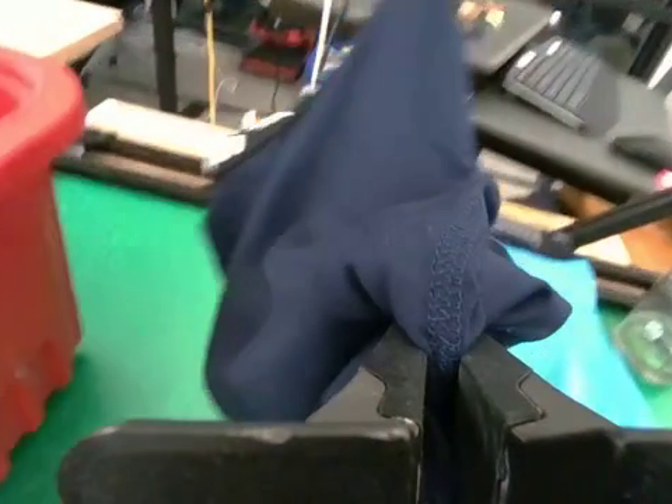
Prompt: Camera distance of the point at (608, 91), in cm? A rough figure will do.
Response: 86

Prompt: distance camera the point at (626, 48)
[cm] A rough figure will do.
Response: 311

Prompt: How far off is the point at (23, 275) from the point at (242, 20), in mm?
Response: 3257

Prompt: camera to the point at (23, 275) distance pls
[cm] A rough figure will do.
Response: 23

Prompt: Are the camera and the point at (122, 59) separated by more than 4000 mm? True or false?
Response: False.

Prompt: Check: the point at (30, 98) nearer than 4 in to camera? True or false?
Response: False.

